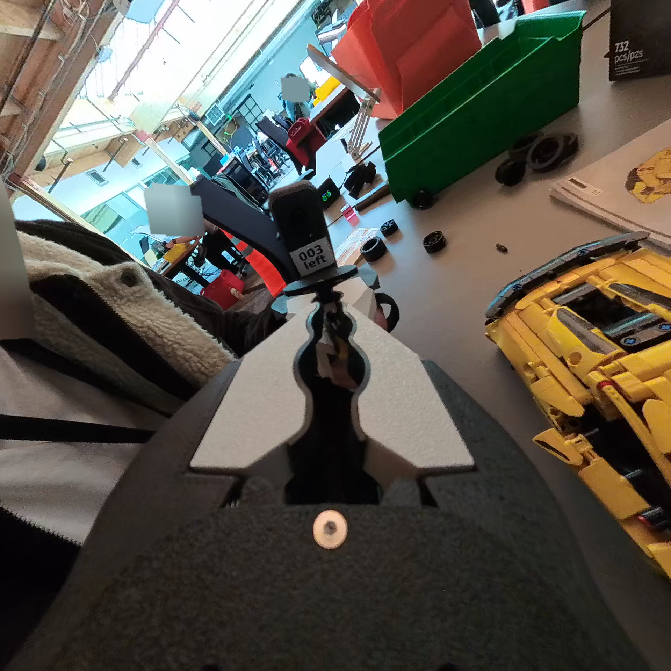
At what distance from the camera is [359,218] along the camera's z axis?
659mm

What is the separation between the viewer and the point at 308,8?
14.686 ft

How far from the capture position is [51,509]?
0.623ft

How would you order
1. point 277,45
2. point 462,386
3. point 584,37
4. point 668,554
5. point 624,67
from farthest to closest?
point 277,45 → point 584,37 → point 624,67 → point 462,386 → point 668,554

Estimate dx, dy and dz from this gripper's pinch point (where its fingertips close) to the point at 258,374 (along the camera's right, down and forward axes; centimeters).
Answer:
(-2.4, 2.7, -6.3)

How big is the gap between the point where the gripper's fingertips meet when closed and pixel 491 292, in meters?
0.24

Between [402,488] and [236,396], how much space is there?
5.1 centimetres

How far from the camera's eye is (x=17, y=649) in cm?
14.3

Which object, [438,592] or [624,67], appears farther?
[624,67]

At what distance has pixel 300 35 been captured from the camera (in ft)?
15.23

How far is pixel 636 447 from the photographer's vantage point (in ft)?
0.50

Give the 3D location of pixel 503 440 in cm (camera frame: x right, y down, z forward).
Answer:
(4.1, 2.6, 6.9)

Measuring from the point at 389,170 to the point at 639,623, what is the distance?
0.54 m

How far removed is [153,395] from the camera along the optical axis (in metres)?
0.27

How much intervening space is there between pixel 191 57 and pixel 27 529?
6.74 m

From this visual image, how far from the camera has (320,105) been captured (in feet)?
8.53

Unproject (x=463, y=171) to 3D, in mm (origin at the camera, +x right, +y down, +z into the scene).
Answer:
(220, -281, 481)

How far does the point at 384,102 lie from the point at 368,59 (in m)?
0.14

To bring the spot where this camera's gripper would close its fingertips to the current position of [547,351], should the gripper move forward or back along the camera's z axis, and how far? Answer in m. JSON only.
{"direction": "forward", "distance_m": 0.041}

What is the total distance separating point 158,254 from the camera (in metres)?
3.82

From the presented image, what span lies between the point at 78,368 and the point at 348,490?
0.26 meters

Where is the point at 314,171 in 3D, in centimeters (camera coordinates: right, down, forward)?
(-10.2, -79.0, 135.8)

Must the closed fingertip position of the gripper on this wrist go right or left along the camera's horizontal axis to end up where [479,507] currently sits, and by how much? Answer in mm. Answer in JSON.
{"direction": "right", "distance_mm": 30}

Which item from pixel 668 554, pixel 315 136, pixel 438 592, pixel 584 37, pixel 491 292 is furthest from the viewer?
pixel 315 136

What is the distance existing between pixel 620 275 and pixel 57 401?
432 mm

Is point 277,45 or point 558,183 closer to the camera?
point 558,183
